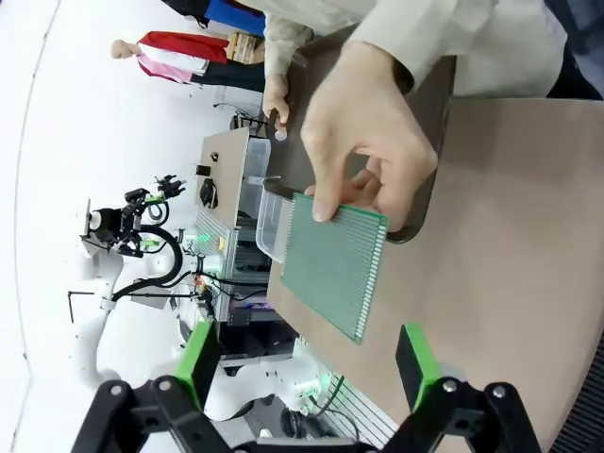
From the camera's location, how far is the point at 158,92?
2.58m

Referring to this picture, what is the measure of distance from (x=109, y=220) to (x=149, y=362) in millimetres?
3028

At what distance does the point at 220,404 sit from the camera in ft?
2.68

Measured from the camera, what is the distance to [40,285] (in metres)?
2.41

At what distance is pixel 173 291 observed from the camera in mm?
2564

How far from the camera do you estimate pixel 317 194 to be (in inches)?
9.10

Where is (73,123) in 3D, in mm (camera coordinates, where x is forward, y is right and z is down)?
(2267, -1915, -940)

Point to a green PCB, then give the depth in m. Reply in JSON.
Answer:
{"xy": [336, 263], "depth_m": 0.237}

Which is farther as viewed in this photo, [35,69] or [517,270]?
[35,69]

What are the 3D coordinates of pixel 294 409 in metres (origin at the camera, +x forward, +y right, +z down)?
(1.009, -0.023, 0.569)

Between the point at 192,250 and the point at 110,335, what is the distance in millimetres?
1415

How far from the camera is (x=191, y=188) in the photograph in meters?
2.92

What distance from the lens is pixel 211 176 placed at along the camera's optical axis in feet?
7.40

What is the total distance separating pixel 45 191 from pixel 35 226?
1.088ft

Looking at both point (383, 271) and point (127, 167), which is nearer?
point (383, 271)

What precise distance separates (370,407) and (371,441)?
0.10 meters

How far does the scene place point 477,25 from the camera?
8.80 inches
